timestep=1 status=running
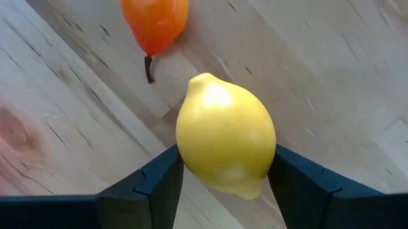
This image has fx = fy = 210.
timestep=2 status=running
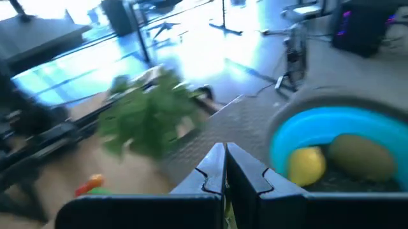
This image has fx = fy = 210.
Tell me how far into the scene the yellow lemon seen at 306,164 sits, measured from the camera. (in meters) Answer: 0.250 meters.
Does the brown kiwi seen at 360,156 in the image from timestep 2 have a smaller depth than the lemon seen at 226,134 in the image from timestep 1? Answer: No.
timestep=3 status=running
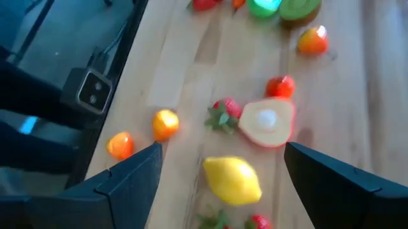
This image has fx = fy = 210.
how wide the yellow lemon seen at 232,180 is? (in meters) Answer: 0.048 meters.
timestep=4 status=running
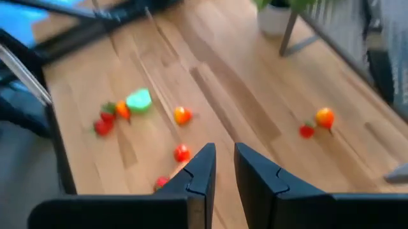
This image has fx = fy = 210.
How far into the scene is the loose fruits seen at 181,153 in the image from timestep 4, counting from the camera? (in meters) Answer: 0.379 meters.
